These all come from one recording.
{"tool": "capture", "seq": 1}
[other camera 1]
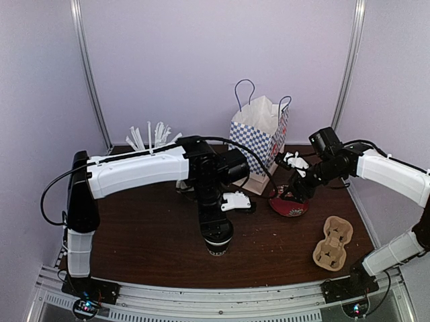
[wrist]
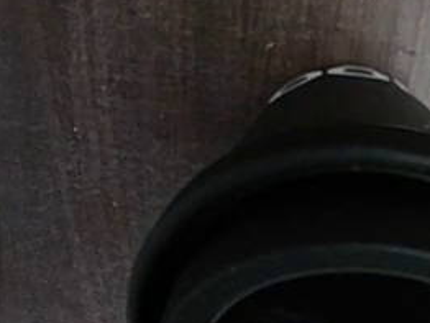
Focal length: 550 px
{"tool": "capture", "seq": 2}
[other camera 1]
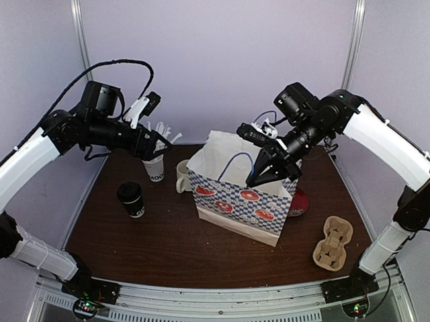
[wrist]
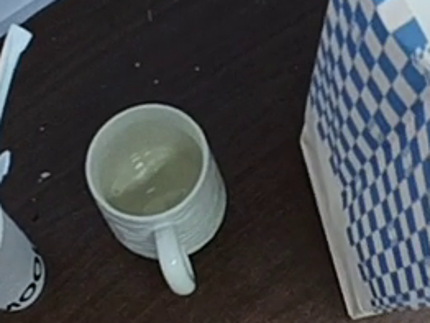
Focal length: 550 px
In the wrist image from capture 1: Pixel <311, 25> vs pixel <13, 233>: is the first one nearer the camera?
yep
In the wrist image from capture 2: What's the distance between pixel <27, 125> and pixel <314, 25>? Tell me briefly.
About 30.0 centimetres, straight-line.
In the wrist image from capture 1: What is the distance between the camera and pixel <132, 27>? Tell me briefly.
Approximately 20.0 centimetres.
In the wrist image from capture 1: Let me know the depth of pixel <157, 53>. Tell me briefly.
About 20.2 centimetres.
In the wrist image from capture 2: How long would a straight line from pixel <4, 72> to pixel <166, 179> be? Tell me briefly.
I'd say 17.7 centimetres.
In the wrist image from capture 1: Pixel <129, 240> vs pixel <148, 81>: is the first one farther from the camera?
yep
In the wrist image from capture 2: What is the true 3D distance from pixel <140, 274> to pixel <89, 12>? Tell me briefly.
About 28.6 centimetres, straight-line.
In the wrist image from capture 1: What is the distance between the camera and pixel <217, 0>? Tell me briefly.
The camera is 18.9 centimetres from pixel <217, 0>.
